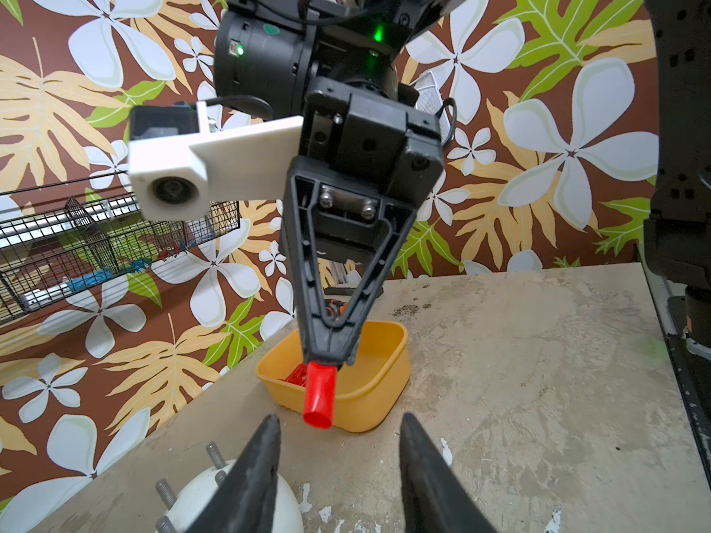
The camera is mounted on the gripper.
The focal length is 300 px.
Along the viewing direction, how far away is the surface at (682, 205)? around 28.5 cm
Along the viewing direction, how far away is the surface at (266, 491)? around 7.7 cm
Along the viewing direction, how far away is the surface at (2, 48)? around 45.3 cm
